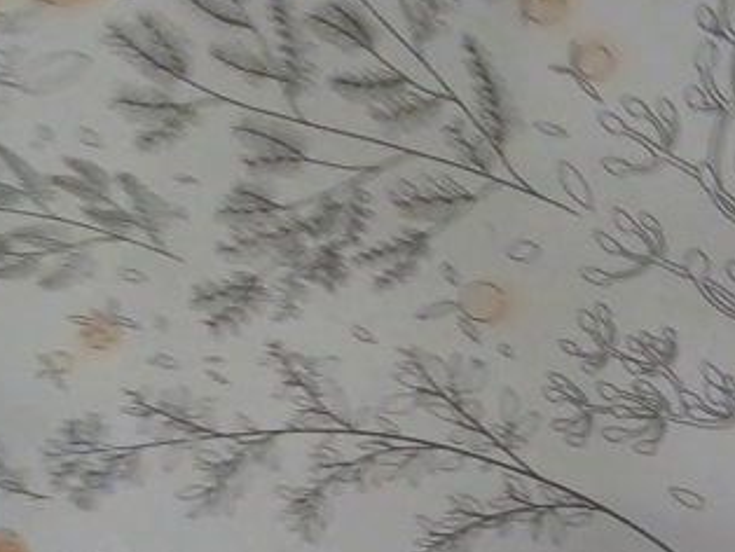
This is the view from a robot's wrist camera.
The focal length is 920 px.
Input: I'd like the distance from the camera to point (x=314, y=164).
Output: The depth is 217 mm.
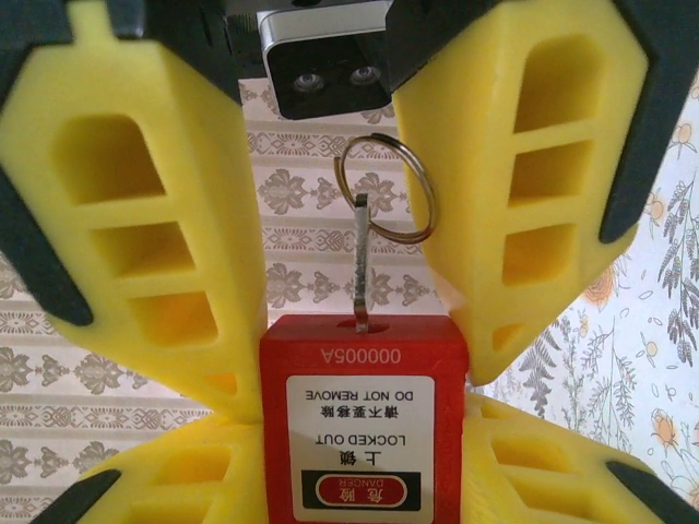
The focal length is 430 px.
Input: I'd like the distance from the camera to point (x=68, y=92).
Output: The depth is 39 mm.
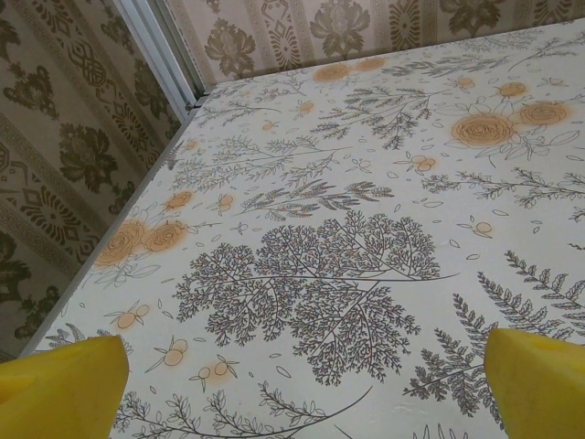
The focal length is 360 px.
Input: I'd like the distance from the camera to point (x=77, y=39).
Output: The depth is 349 mm.
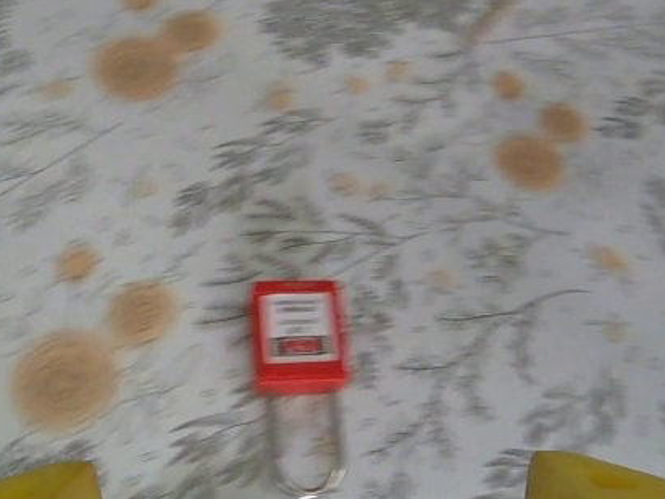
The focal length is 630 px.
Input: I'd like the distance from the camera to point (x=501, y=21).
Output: The depth is 406 mm.
